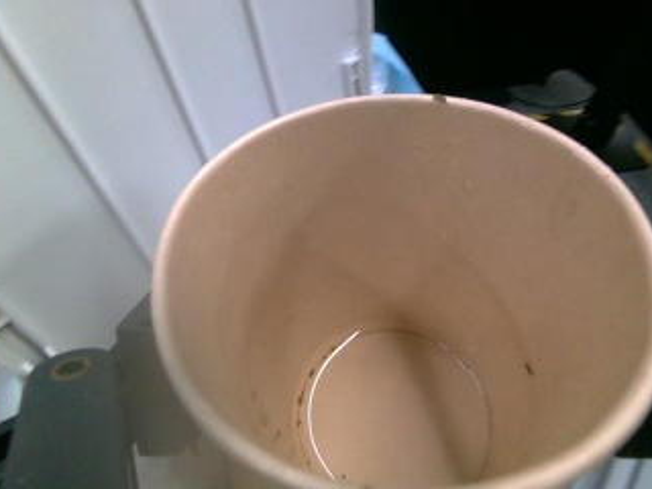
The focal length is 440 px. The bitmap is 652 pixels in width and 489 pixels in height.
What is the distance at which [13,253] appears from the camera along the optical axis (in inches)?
4.46

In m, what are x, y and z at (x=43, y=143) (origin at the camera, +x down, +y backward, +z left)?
(-0.025, -0.110, 0.069)

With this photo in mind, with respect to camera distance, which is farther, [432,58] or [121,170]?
[432,58]

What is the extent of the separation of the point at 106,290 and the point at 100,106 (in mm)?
54

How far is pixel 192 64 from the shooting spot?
0.131m

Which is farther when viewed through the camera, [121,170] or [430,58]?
[430,58]

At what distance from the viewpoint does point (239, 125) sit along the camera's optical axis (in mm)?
152

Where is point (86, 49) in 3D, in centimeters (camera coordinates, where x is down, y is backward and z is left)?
(-4.8, -10.9, 5.8)

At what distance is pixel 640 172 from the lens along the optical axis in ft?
4.716

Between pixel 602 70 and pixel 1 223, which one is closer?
pixel 1 223

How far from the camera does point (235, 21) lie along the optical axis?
0.443ft

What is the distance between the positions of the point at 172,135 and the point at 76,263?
0.151 ft

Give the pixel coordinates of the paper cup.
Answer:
(408,306)

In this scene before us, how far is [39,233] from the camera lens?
11.7 cm

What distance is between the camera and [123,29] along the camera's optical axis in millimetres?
114

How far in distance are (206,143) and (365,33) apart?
0.080 metres

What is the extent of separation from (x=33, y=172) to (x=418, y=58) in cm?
140.4

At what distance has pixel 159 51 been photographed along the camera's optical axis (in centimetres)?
12.2
